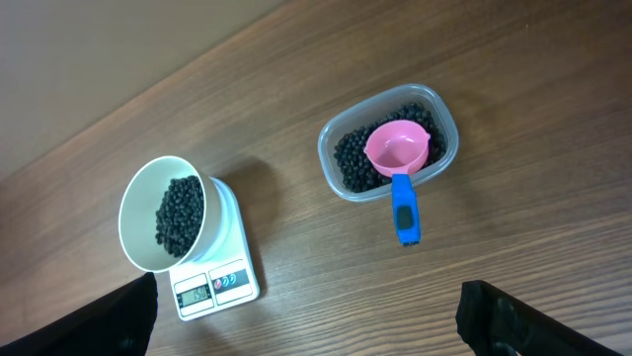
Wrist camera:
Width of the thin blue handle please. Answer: roughly 0.025 m
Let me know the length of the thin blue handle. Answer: roughly 0.081 m
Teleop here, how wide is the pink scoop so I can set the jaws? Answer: roughly 0.076 m
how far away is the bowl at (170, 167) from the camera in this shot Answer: roughly 0.495 m
